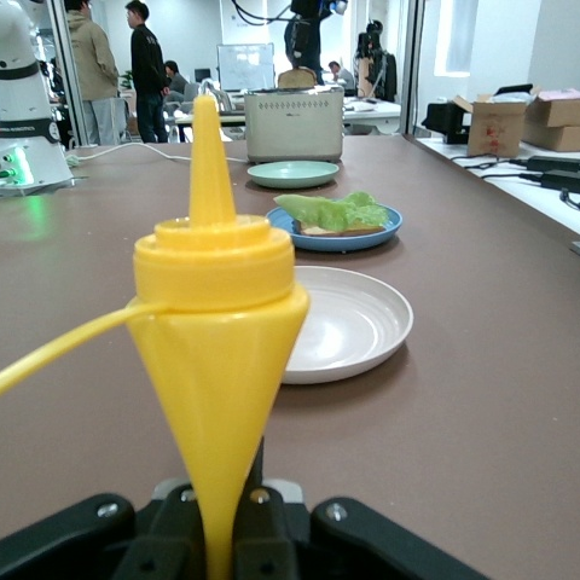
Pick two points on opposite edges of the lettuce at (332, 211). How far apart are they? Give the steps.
Physical span ≈ 14.4 cm
Edge pixels: (288, 214), (386, 209)
Span in the image = √((386 - 288)² + (214 - 209)²) = 98 px
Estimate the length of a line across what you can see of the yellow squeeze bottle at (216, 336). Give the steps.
Physical span ≈ 3.9 cm
Edge pixels: (142, 360), (307, 308)
Span in the image = √((307 - 142)² + (360 - 308)²) = 173 px
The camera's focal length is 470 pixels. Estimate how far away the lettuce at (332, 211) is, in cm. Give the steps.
Distance = focal length × physical span / span in the image = 470 × 14.4 / 98 = 69.1 cm
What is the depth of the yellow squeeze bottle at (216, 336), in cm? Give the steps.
Distance = focal length × physical span / span in the image = 470 × 3.9 / 173 = 10.6 cm
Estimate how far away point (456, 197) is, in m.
0.863
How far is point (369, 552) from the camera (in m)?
0.096
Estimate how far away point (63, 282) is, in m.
0.566
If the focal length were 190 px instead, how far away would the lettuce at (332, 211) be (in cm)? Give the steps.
Distance = focal length × physical span / span in the image = 190 × 14.4 / 98 = 27.9 cm
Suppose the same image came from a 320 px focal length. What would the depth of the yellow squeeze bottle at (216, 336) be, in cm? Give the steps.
Distance = focal length × physical span / span in the image = 320 × 3.9 / 173 = 7.2 cm
